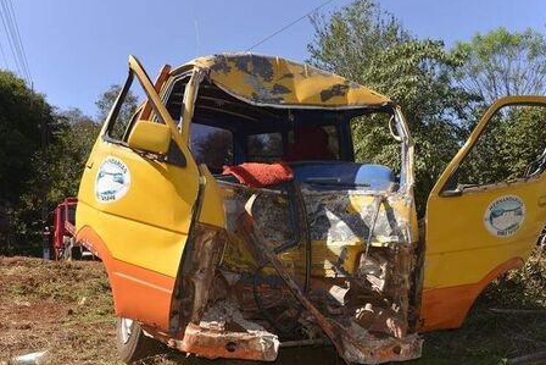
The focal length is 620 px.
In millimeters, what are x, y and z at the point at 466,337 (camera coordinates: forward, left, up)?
(5802, -1826, -1463)

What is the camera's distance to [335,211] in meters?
4.51

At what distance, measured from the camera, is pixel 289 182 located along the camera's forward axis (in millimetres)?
4607

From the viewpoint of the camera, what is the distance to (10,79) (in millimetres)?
27465

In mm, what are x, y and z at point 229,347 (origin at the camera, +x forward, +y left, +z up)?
(3707, 261, -991)

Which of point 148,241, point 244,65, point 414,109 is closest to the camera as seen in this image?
point 148,241

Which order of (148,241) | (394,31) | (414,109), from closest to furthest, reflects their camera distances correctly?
(148,241)
(414,109)
(394,31)

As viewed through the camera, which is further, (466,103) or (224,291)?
(466,103)

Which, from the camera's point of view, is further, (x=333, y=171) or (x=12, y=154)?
(x=12, y=154)

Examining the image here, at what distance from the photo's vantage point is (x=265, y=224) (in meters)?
4.48

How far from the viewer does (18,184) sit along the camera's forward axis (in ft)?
80.9

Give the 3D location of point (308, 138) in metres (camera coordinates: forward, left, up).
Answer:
(5.93, -0.34, 0.42)

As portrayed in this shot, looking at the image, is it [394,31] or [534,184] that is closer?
[534,184]

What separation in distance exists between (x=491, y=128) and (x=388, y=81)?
3.29 meters

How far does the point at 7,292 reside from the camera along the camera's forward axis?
850cm

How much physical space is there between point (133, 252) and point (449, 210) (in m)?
2.19

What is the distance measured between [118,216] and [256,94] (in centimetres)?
137

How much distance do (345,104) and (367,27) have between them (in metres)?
17.2

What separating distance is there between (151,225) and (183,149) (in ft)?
1.73

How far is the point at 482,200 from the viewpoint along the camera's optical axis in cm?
446

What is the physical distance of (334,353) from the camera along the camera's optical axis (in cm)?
565

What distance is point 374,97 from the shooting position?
5.31 m

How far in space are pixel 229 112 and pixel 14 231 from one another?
26.1 meters
